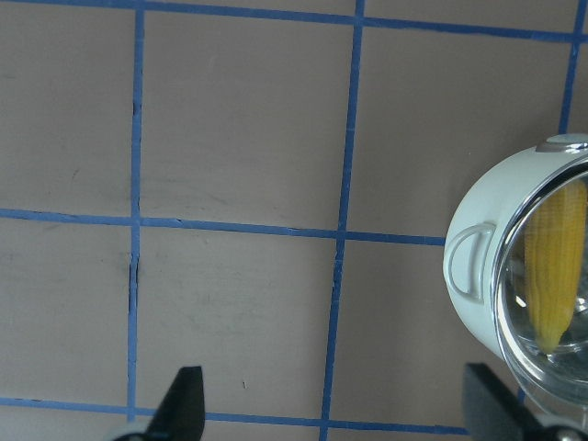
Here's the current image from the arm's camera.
Depth-wise, along the approach, the corn lies in front of the fingers by 24 centimetres.
Aligning the claw with the corn in the end effector's frame takes 23 centimetres to the right and 3 centimetres up.
